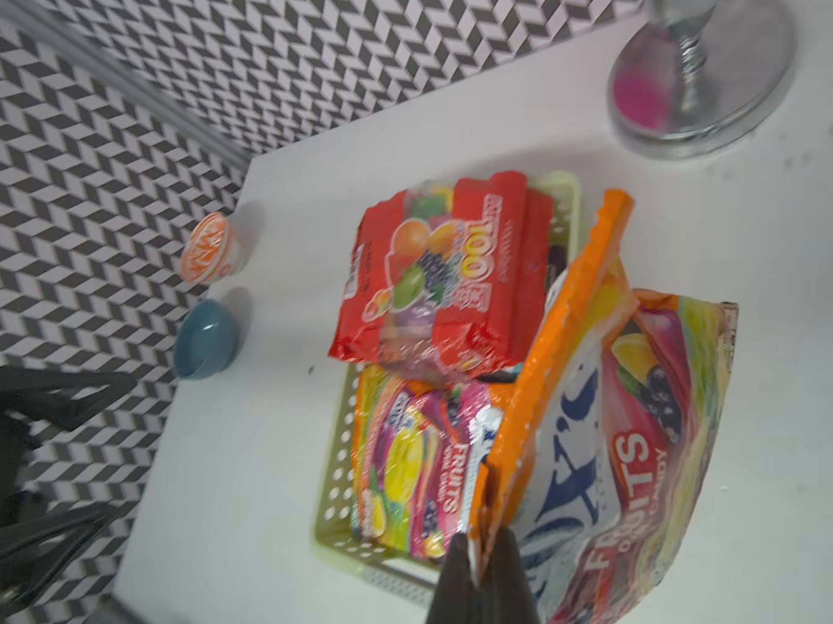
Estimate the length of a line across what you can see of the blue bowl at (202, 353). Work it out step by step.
Actual size ≈ 11.2 cm
Edge pixels: (206, 299), (206, 376)
Apparent size = 376 − 299 = 77 px
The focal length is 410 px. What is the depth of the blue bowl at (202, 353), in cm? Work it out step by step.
Depth = focal length × actual size / apparent size = 410 × 11.2 / 77 = 59.6 cm
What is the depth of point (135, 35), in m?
0.585
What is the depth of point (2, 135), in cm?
54.2
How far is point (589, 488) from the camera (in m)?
0.100
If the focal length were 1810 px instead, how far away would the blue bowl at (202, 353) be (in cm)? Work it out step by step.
Depth = focal length × actual size / apparent size = 1810 × 11.2 / 77 = 263.3 cm
